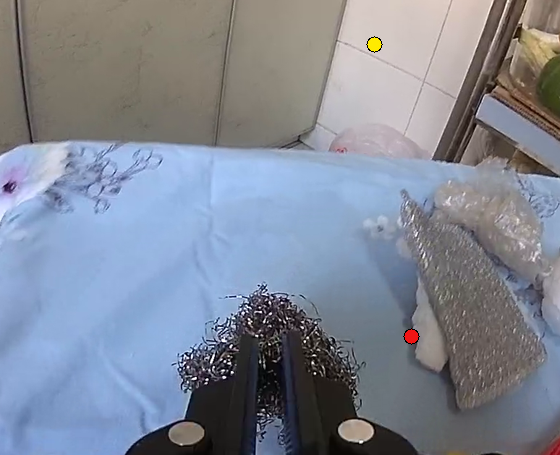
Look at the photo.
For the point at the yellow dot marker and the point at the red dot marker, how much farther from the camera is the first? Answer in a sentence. The camera's distance to the point at the yellow dot marker is greater than its distance to the point at the red dot marker by 75.5 cm.
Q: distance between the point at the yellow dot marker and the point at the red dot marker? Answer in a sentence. distance from the point at the yellow dot marker to the point at the red dot marker is roughly 91.9 cm
